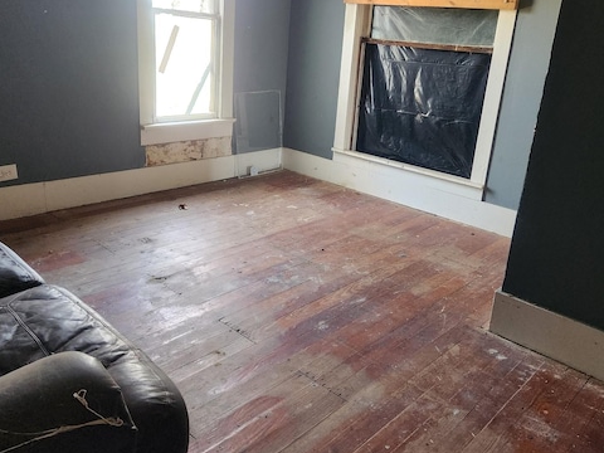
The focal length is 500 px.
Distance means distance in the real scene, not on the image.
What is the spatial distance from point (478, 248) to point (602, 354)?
1.31 meters

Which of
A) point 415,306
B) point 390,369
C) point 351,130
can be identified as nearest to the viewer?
point 390,369

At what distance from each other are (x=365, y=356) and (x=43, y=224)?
2.26m

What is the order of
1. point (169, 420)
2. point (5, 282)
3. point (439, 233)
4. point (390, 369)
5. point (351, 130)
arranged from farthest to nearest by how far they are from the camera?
point (351, 130), point (439, 233), point (390, 369), point (5, 282), point (169, 420)

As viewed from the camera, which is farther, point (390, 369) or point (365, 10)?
point (365, 10)

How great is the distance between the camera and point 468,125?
3.53 meters

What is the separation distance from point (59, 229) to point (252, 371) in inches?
72.2

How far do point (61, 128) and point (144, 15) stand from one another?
96cm

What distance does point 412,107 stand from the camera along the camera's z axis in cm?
379

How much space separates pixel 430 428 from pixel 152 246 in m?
1.91

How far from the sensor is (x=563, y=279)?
2.05m

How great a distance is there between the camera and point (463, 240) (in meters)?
3.36

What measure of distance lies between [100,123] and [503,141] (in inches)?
110

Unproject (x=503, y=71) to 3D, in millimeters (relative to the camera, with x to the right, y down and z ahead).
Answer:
(1337, -1029, 3247)

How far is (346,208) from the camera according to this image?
12.6 feet

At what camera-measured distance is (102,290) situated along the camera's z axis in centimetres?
248

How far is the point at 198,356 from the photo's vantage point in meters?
2.04

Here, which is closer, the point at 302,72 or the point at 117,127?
the point at 117,127

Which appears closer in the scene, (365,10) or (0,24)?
(0,24)

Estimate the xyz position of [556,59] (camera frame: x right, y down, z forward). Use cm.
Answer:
(97, -64, 187)

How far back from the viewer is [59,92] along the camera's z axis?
324cm

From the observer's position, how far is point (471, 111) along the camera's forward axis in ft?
11.5

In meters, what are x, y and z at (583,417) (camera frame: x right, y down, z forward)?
(1.01, 0.68, 1.82)
